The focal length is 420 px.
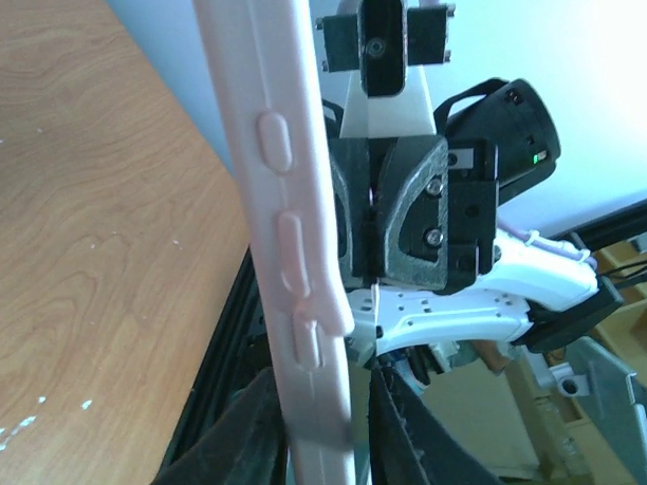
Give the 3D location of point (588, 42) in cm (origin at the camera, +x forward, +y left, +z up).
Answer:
(56.9, -36.9, 27.8)

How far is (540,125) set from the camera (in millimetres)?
236

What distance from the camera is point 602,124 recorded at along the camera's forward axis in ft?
2.05

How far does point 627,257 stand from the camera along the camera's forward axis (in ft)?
2.31

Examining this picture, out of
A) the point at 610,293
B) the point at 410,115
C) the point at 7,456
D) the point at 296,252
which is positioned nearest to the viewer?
the point at 296,252

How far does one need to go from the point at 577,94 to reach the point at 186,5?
1.905 ft

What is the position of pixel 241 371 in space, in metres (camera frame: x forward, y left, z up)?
(0.450, 0.089, -0.140)

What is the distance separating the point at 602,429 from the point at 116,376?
78.3cm

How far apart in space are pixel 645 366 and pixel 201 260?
408.9cm

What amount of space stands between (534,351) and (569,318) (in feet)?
0.20

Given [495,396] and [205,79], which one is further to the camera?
[495,396]

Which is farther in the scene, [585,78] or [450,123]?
[585,78]

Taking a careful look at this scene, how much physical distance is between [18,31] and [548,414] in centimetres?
390.0

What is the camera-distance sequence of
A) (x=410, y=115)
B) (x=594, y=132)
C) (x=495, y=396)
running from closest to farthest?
(x=410, y=115), (x=594, y=132), (x=495, y=396)

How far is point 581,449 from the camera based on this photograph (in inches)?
119.99

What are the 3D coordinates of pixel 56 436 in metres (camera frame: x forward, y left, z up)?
(0.263, 0.172, -0.125)

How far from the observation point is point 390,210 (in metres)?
0.13

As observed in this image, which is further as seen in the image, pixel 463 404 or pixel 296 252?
pixel 463 404

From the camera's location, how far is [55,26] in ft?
1.41

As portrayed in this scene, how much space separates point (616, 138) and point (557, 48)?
182 millimetres

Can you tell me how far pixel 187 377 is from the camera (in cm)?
38.8

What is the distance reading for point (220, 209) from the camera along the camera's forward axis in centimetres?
58.0

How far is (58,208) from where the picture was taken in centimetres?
33.8
